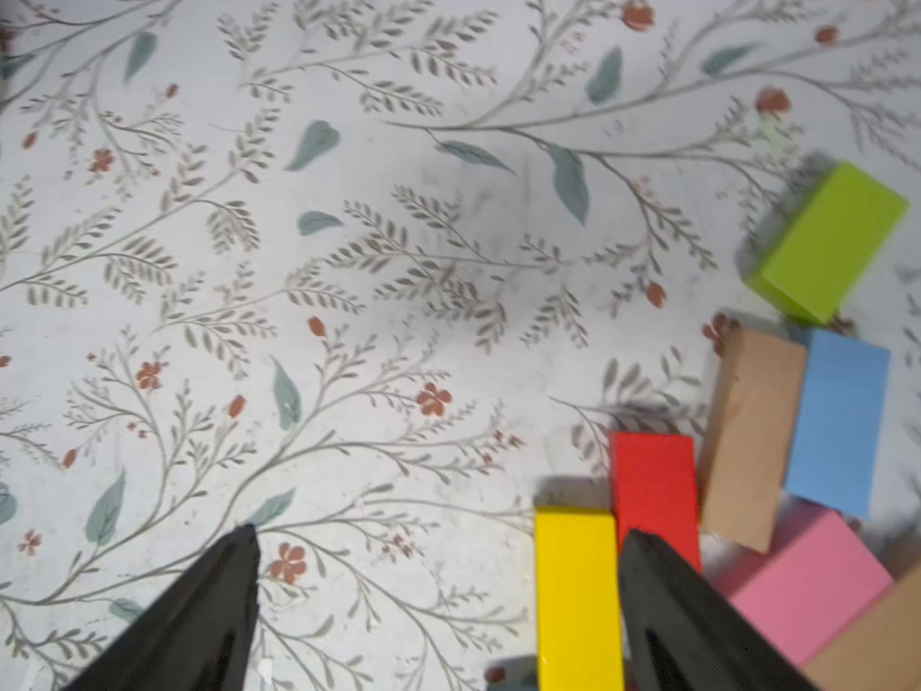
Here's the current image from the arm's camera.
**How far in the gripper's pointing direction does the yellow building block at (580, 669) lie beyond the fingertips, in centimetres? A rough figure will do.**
4

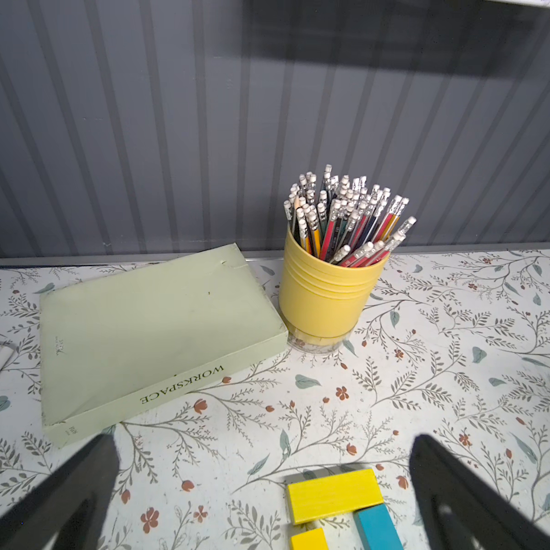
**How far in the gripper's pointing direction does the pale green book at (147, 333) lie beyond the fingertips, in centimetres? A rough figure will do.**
24

